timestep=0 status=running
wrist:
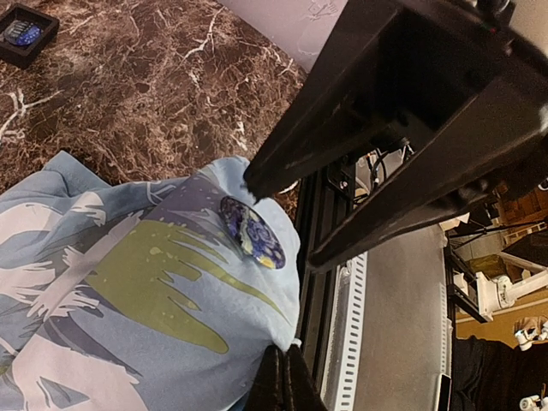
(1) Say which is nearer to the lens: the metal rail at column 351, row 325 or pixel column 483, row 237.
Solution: the metal rail at column 351, row 325
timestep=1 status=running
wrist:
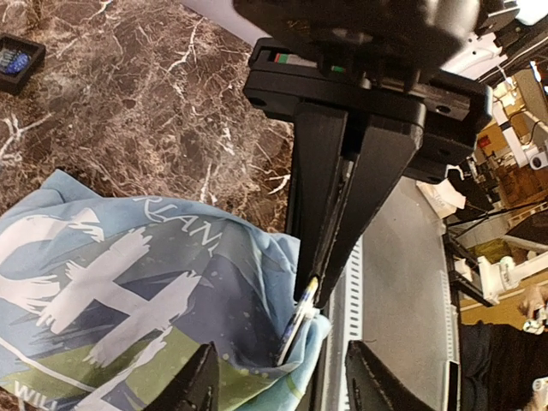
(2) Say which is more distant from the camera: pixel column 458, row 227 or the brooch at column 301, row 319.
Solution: pixel column 458, row 227
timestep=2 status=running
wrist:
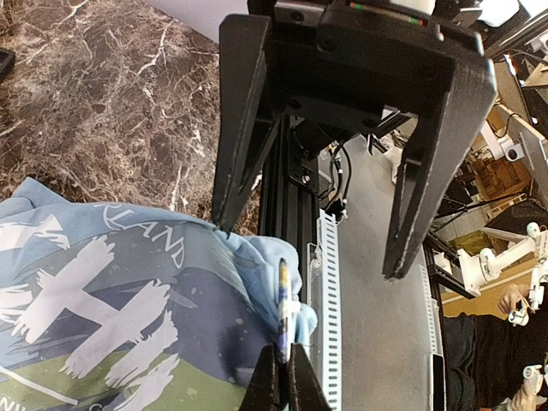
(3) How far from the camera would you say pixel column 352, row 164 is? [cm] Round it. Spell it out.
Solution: sixty-three centimetres
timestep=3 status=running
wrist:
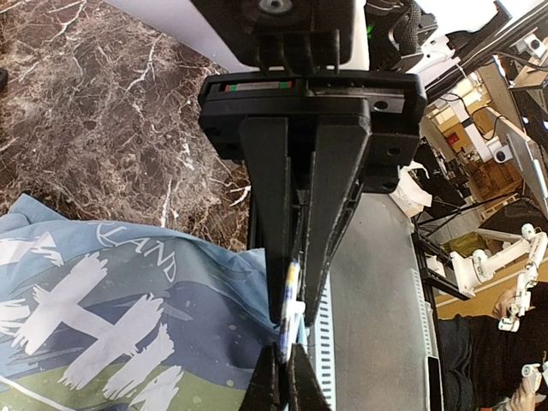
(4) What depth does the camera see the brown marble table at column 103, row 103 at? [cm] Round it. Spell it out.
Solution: thirty-two centimetres
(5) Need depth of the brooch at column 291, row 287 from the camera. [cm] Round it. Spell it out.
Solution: ten centimetres
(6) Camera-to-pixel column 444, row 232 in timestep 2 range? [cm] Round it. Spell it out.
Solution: three hundred thirty-eight centimetres
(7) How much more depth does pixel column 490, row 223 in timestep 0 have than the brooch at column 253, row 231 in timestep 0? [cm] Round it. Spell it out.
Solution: two hundred ninety-four centimetres
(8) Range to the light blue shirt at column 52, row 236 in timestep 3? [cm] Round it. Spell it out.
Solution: sixteen centimetres
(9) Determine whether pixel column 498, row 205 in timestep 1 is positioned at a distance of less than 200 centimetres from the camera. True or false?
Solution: false
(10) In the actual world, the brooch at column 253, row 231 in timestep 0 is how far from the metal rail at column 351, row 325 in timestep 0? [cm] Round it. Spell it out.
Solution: thirty-one centimetres
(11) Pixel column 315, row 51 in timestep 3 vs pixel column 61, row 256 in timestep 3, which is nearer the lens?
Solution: pixel column 315, row 51 in timestep 3
